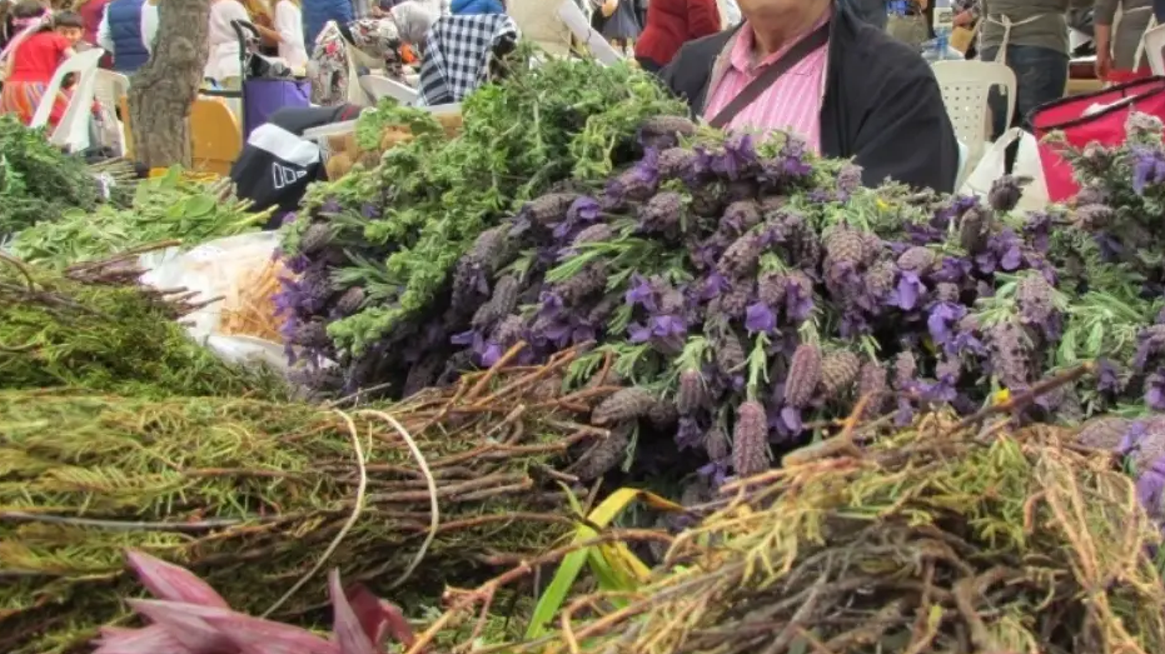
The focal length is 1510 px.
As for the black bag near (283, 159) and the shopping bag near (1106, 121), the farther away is the black bag.
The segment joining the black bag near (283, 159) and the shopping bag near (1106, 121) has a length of 173 centimeters.
